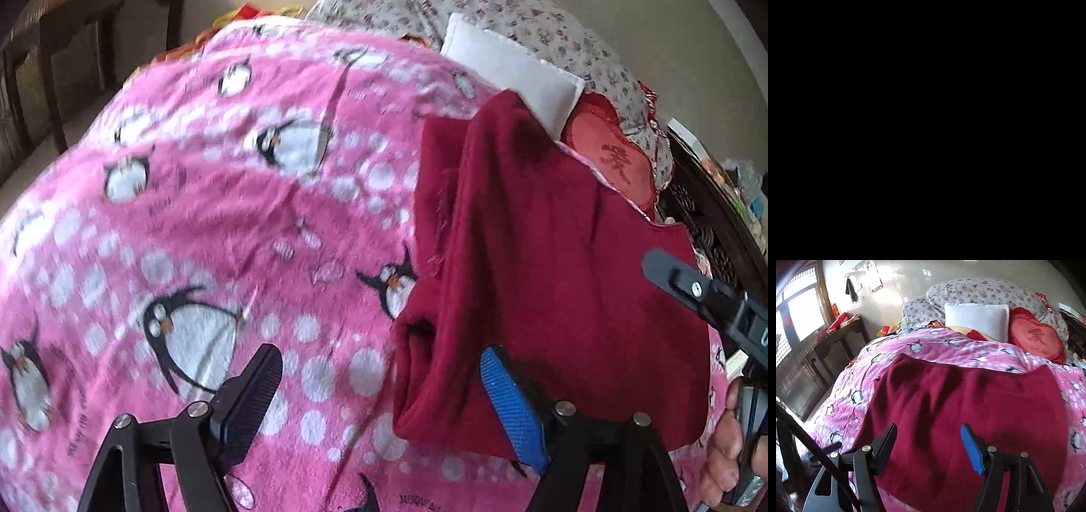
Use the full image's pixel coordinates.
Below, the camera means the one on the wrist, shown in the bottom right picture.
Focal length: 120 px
Of the dark red garment located at column 969, row 407 and the spot at column 931, row 300, the more remote from the camera is the spot at column 931, row 300.
Relative to the camera, the spot at column 861, row 427 sits at a depth of 19.0 cm.
Along the camera's viewing axis, the spot at column 933, row 394 is 21.2 cm out.
Comparing the spot at column 1026, row 420 and the spot at column 951, row 385, the smaller distance from the camera belongs to the spot at column 1026, row 420.
As far as I can tell, the spot at column 955, row 461 is 14.6 cm from the camera.
The spot at column 830, row 425 appears at a camera distance of 24.1 cm.
A string stretched from the spot at column 955, row 461 to the dark red garment located at column 969, row 407 would measure 8.5 cm.
The spot at column 951, row 385 lies at a distance from the spot at column 861, row 427 of about 18.3 cm.
